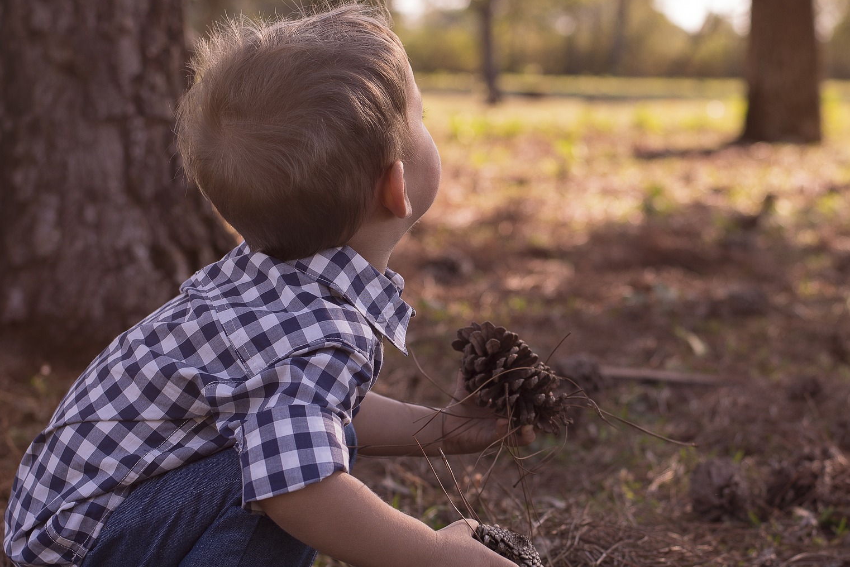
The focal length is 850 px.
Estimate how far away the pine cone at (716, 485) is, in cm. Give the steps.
Edges: (720, 457), (720, 520)
Actual size ≈ 16.5 cm
Apparent size = 520 − 457 = 63 px
Depth = focal length × actual size ÷ apparent size = 850 × 16.5 ÷ 63 = 222.6 cm
